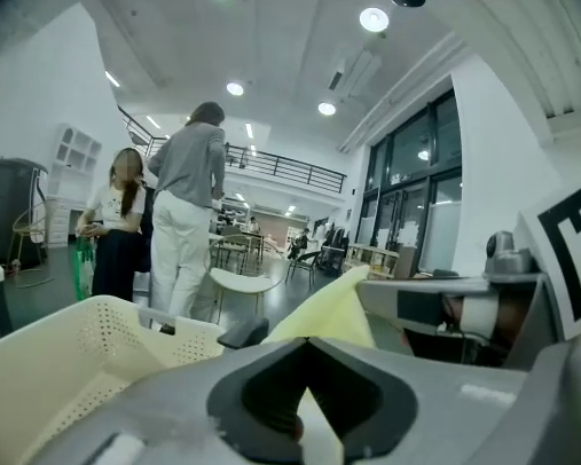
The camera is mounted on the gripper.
Operator: Which object has the greater depth, the point at <429, 263> or the point at <405, 198>?
Robot: The point at <405, 198>.
Operator: how far between the point at <429, 263> and the point at <438, 213>
Give it in centimetres. Round it.
Robot: About 92 cm.
Operator: What distance is there between the point at <283, 150> and the point at <385, 112> in centimetres? Round it.
Robot: About 366 cm.
Operator: For this image, determine the depth of the point at <378, 203>. Give it in centimetres. Round it.
Robot: About 433 cm.
Operator: Would you say the point at <283, 150> is behind the point at <385, 112>, depth-wise, from the camera's view?
Robot: Yes.
Operator: What's the depth of the point at <181, 182> in this frame in centimetres? Round it.
Robot: About 95 cm.
Operator: Could you work out the distance between the point at <181, 182> and the point at <378, 203> in centimetres? Round it.
Robot: About 455 cm.
Operator: How far off is the point at <438, 213> from whoever took this picture in centimetres? Round it.
Robot: About 247 cm.
